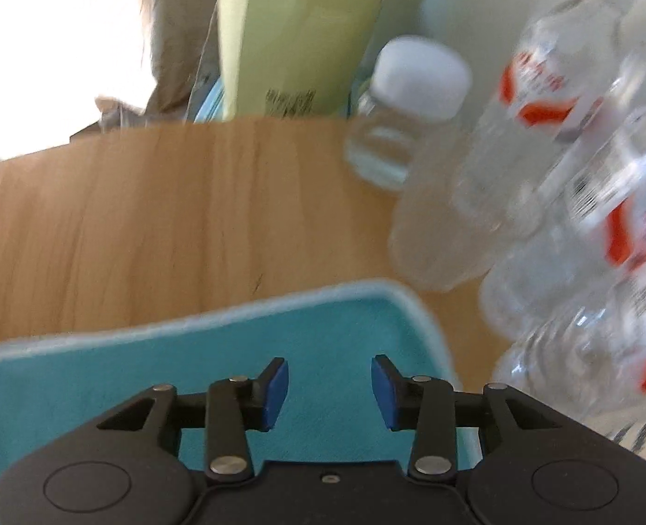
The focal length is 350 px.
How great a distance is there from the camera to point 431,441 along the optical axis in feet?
0.201

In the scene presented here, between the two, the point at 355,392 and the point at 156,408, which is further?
the point at 355,392

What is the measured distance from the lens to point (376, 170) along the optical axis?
251 millimetres

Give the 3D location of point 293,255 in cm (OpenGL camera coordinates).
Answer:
(-1.9, 0.5, -22.4)

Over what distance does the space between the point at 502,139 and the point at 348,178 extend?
0.120 meters

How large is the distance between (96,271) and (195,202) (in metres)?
0.087

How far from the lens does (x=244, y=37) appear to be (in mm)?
257

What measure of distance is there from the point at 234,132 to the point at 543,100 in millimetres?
237

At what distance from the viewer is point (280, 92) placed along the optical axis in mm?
307

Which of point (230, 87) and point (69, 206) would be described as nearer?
point (69, 206)

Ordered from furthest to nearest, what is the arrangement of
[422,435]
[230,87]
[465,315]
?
[230,87] > [465,315] > [422,435]

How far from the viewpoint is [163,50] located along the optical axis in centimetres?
57.1

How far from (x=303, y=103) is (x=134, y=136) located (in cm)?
16.6

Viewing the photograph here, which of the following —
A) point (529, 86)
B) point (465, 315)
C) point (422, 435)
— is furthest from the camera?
point (465, 315)

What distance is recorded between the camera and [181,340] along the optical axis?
18.1 cm

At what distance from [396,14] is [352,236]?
1.223 ft

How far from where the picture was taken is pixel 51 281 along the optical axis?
7.58 inches

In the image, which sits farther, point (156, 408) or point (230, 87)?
point (230, 87)

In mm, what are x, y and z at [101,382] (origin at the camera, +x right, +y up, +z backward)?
(-127, -65, -159)

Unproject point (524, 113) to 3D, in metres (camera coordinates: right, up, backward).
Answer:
(0.119, 0.092, -0.168)

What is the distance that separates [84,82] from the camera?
0.649 metres

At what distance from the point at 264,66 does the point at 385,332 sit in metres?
0.260

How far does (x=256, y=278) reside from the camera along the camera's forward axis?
213mm
